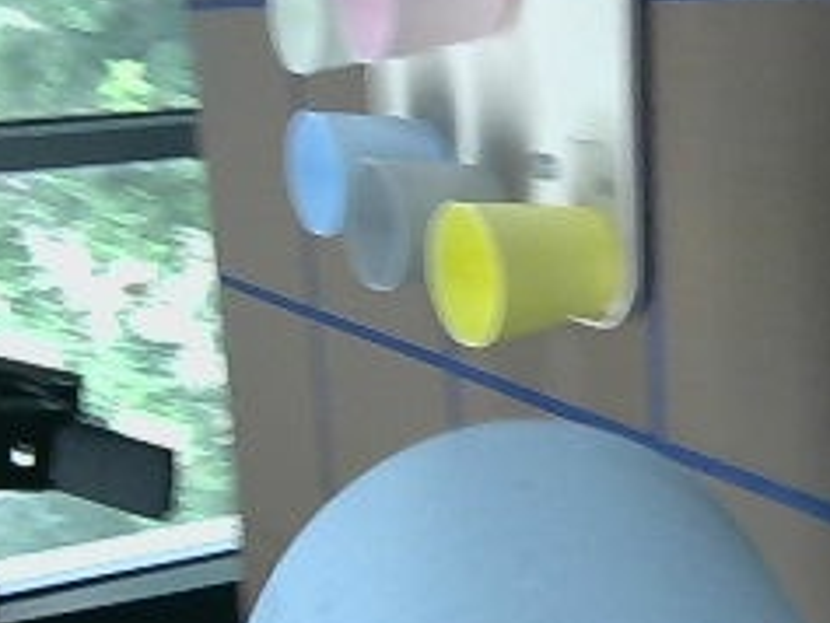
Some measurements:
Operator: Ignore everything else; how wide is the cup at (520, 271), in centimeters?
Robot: Around 7 cm, I'd say.
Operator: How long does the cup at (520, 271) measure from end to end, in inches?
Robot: around 4 in
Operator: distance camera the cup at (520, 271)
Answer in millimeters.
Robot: 831 mm, roughly.
